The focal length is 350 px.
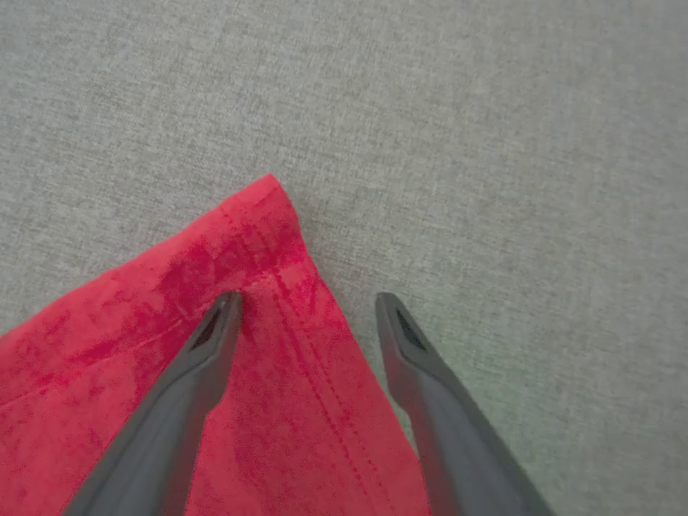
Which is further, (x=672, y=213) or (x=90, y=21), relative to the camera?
(x=672, y=213)

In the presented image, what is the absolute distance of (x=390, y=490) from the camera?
10.5 centimetres

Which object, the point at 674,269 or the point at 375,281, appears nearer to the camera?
the point at 375,281

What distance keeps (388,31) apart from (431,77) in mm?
27

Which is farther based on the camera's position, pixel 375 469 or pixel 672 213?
pixel 672 213

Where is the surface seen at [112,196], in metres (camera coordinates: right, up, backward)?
(-0.078, 0.021, -0.111)

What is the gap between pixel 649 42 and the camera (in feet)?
0.55

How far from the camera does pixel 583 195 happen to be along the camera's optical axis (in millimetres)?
140

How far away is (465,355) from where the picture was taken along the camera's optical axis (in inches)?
4.72

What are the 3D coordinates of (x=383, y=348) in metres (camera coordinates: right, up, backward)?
(0.011, -0.025, -0.099)

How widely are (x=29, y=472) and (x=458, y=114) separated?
183 mm

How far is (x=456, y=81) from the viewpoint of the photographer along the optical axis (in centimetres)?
14.2

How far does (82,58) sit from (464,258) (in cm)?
15.7

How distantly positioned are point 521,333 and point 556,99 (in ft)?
0.31

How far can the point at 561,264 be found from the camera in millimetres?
132

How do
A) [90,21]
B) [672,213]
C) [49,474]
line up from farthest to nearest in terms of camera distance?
[672,213] → [90,21] → [49,474]

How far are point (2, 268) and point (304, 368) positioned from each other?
10.2 centimetres

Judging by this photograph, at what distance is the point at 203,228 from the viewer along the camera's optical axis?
0.10 metres

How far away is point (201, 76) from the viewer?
0.412 ft

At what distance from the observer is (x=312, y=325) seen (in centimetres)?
10.8

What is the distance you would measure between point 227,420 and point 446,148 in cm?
11.8

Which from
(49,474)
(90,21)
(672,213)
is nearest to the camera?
(49,474)

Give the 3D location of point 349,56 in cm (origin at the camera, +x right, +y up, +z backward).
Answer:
(0.2, 7.8, -13.7)
